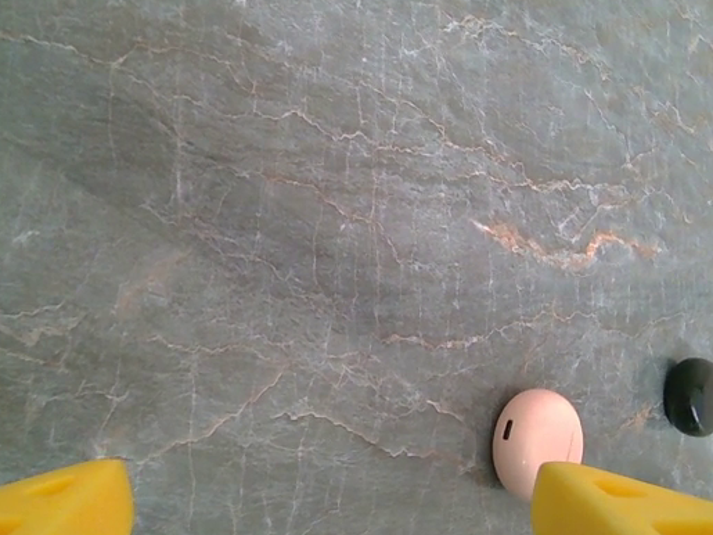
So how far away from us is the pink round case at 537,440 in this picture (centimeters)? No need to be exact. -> 23 cm
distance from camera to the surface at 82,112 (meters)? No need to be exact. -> 0.14 m
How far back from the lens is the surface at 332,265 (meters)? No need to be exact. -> 0.19 m
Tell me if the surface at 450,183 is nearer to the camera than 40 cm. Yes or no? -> yes
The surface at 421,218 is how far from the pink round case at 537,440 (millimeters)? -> 105 mm
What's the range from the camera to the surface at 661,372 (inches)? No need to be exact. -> 14 in
